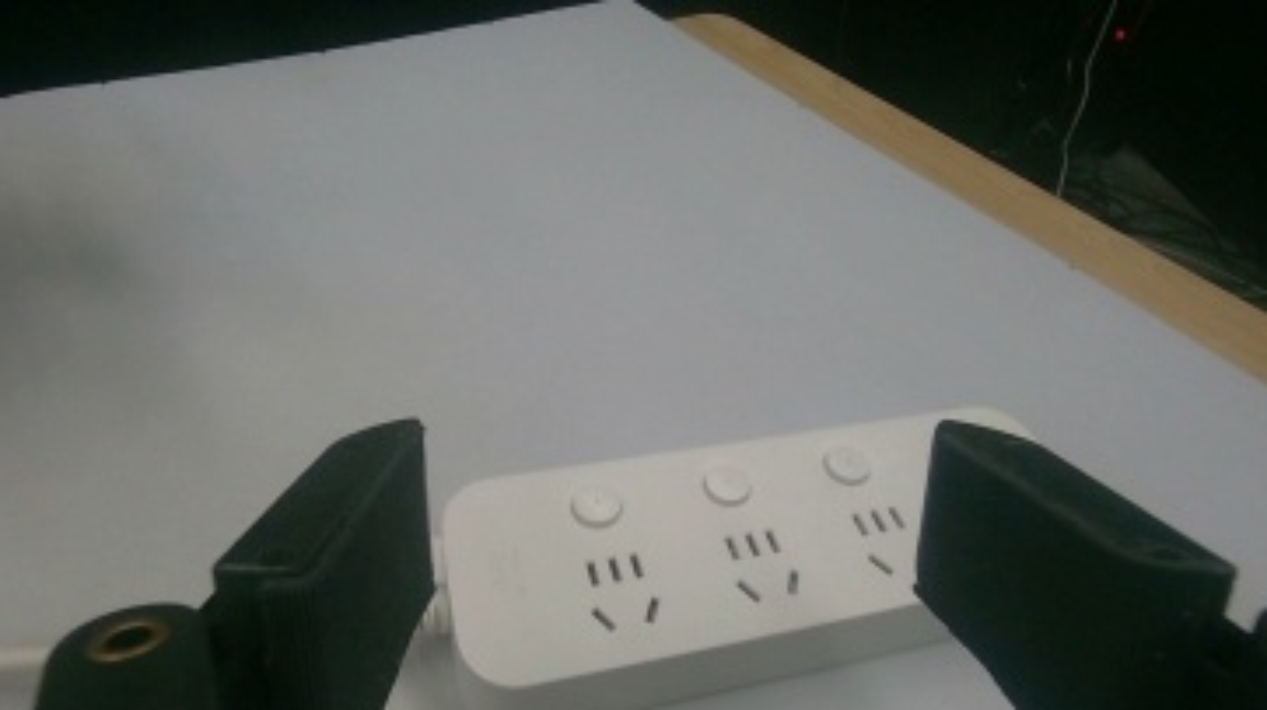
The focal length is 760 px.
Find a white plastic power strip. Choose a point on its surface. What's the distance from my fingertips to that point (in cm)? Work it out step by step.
Where the fingertips would meet: at (650, 463), depth ≈ 11.2 cm
White plastic power strip: at (691, 571), depth ≈ 21.6 cm
Forward = object depth − fingertip depth = 21.6 − 11.2 = 10.4 cm
Right of the fingertips ≈ 2.0 cm
Down from the fingertips ≈ 3.7 cm
Total distance = √(forward² + right² + down²) = √(10.4² + 2.0² + 3.7²) = 11.2 cm
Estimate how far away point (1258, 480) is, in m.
0.303
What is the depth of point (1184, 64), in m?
1.576
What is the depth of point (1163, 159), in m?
1.662
